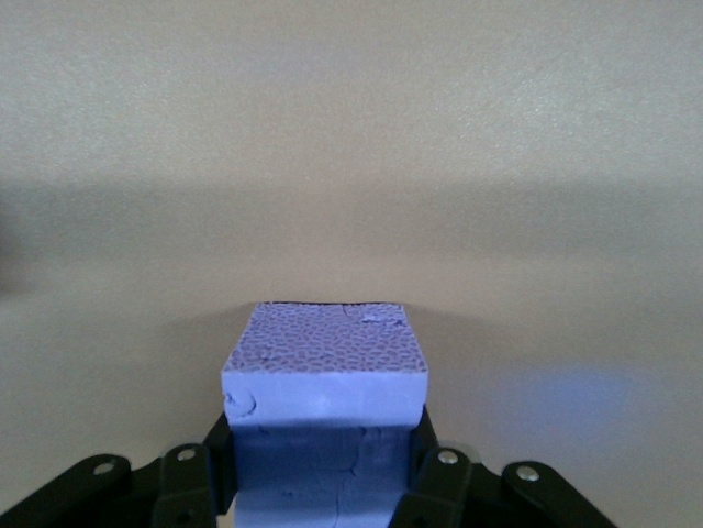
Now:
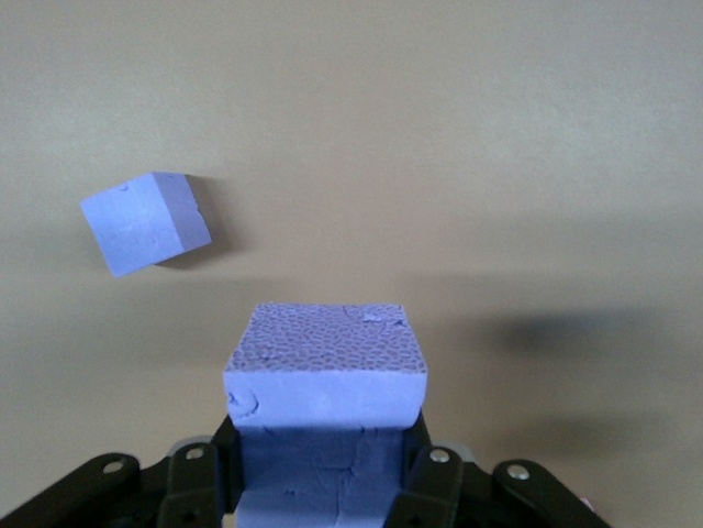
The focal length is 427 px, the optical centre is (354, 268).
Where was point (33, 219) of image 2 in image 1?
out of view
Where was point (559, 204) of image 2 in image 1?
[650, 206]
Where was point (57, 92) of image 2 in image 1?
out of view
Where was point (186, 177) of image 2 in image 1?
out of view
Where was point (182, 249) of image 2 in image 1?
out of view
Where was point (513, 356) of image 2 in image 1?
hidden
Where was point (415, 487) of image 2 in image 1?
on the gripper
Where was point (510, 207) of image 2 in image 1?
[555, 210]
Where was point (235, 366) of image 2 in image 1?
moved
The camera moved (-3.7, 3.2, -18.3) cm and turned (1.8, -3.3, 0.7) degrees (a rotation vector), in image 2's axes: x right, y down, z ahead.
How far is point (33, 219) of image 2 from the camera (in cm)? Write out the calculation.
Match in image 1: out of view, so can't triangulate
Estimated depth ≈ 35.9 cm
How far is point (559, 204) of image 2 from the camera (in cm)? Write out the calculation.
Match in image 1: (650, 206)
Lens distortion: small
Without the rotation = (650, 206) rotated by (-1.8, 3.3, -0.7) degrees = (686, 213)
Parallax in x = 686 − 559 = 127 px
Pixels from centre = 686 − 354 = 332 px
Depth = (focal length × move right − pixels from centre × move ahead) / parallax = (427 × (-3.7) − 332 × (-18.3)) / 127 = (-1579.9 − (-6075.6)) / 127 = 4495.7 / 127 = 35.4 cm
